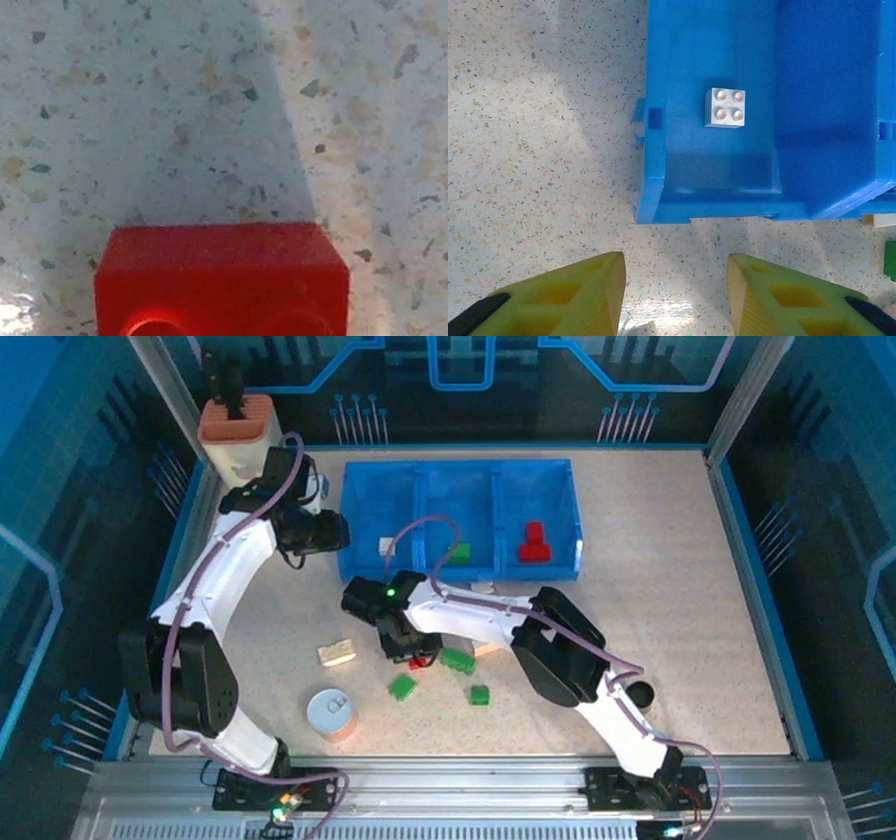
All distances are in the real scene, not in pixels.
<question>What's the straight distance from the point at <298, 166> over to the point at <275, 22>?</question>
<answer>2.1cm</answer>
<question>What distance separates the point at <58, 269> from the point at <329, 254>?</question>
<answer>4.1cm</answer>
<question>I want to know how far the point at <58, 269> is from the camera.</question>
<answer>9.1cm</answer>
<question>At what distance from the camera does the point at <298, 166> appear?</question>
<answer>9.1cm</answer>
<question>Need depth of the point at <91, 325> from the camera.</question>
<answer>9.3cm</answer>
<question>distance camera the point at <184, 267></question>
<answer>7.3cm</answer>
<question>Find the depth of the point at <409, 57>.</question>
<answer>8.9cm</answer>
